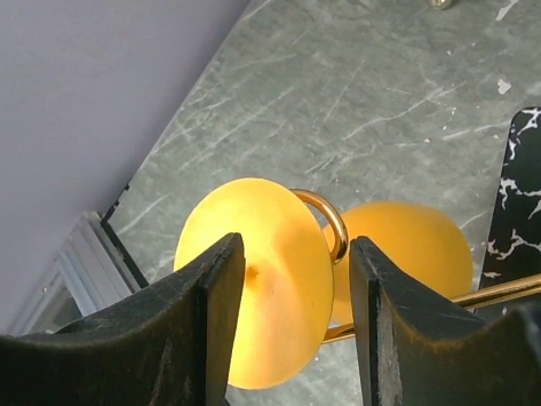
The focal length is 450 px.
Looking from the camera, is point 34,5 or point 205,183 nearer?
point 34,5

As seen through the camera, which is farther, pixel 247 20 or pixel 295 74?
pixel 247 20

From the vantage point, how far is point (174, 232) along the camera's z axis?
587 millimetres

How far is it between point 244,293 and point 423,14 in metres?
0.38

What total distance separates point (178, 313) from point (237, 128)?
471 mm

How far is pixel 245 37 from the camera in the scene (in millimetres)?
560

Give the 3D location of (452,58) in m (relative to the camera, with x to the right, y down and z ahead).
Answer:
(0.174, -0.138, 0.410)

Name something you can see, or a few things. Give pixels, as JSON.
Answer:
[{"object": "orange wine glass", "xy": [265, 295]}]

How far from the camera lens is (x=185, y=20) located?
22.23 inches

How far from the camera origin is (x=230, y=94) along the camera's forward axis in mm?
562

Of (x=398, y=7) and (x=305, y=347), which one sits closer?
(x=305, y=347)

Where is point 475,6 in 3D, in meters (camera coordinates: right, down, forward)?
(0.194, -0.187, 0.403)

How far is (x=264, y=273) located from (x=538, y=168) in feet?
0.94

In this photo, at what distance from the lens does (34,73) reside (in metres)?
0.50

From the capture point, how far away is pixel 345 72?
474mm

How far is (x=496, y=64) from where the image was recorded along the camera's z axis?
38.6 centimetres

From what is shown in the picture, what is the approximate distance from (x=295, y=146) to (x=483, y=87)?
202mm

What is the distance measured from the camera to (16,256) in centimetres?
65.8
